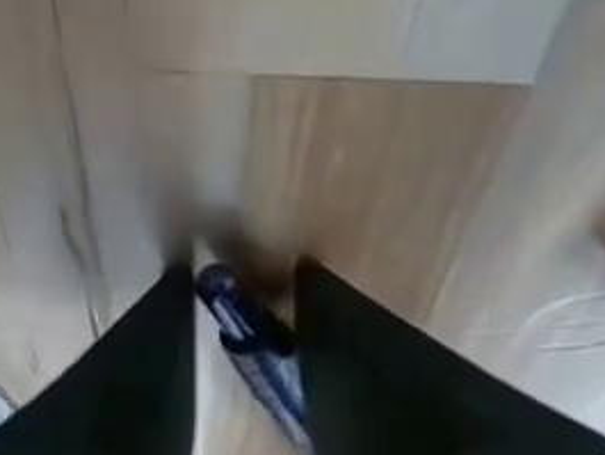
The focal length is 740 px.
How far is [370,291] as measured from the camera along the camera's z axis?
0.114 meters

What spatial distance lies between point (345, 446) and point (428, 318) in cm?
3.9

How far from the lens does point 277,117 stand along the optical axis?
0.086 meters

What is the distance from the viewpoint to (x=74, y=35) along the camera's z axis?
0.243 feet

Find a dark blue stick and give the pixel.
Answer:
(245,330)

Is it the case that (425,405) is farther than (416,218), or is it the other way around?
(416,218)

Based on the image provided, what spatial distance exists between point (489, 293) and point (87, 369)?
0.067 meters

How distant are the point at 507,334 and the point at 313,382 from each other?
0.043 metres

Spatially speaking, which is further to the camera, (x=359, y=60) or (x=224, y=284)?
(x=224, y=284)

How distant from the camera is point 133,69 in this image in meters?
0.079

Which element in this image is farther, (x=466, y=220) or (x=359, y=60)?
(x=466, y=220)

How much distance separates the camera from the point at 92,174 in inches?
3.52

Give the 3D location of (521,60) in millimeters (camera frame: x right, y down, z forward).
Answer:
(24, -18, 85)

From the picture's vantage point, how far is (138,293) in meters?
0.108

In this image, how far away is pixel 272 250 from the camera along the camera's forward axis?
0.343 ft

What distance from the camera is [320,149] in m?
0.091

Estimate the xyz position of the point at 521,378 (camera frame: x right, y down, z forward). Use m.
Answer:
(0.037, 0.026, 0.139)
